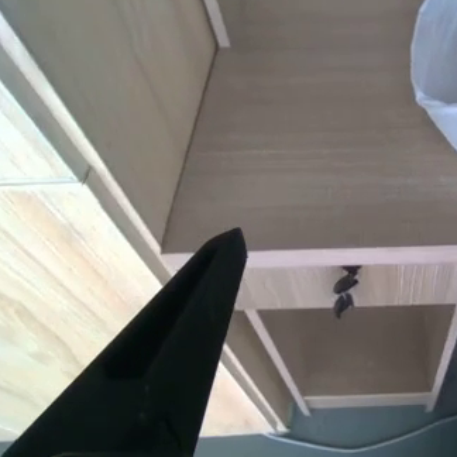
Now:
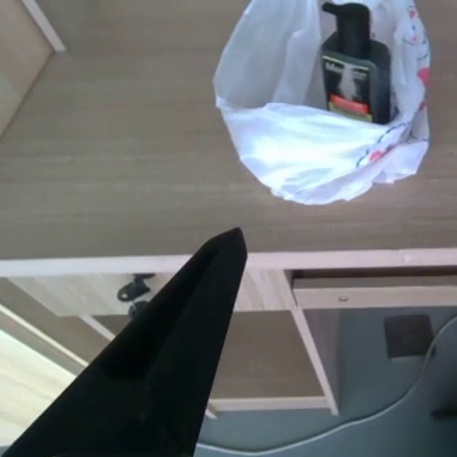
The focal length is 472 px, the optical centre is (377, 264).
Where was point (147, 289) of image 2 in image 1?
[356, 282]
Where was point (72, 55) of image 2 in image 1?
[238, 52]
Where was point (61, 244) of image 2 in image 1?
[289, 236]
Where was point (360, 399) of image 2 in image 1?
[453, 396]
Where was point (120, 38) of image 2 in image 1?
[278, 34]
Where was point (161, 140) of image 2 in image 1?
[354, 134]
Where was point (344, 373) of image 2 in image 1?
hidden
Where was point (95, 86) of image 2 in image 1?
[269, 81]
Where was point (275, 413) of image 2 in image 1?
[369, 411]
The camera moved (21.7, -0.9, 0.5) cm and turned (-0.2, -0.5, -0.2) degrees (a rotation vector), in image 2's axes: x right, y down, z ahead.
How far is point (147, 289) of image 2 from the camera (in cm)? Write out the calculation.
In image 1: (356, 282)
Lens distortion: small
Corrected for the turn = (356, 282) rotated by (0.2, 0.5, 0.2) degrees = (360, 280)
Shift in x = 360 − 147 = 213 px
Pixels from centre = 360 − 377 = -17 px
Depth = (focal length × move right − pixels from centre × move ahead) / shift = (472 × 21.7 − (-17) × 0.5) / 213 = (10242.4 − (-8.5)) / 213 = 10250.9 / 213 = 48.1 cm
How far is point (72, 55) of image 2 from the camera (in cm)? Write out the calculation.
In image 1: (238, 52)
Lens distortion: small
Corrected for the turn = (238, 52) rotated by (0.2, 0.5, 0.2) degrees = (243, 50)
Shift in x = 243 − 72 = 171 px
Pixels from centre = 243 − 377 = -134 px
Depth = (focal length × move right − pixels from centre × move ahead) / shift = (472 × 21.7 − (-134) × 0.5) / 171 = (10242.4 − (-67)) / 171 = 10309.4 / 171 = 60.3 cm
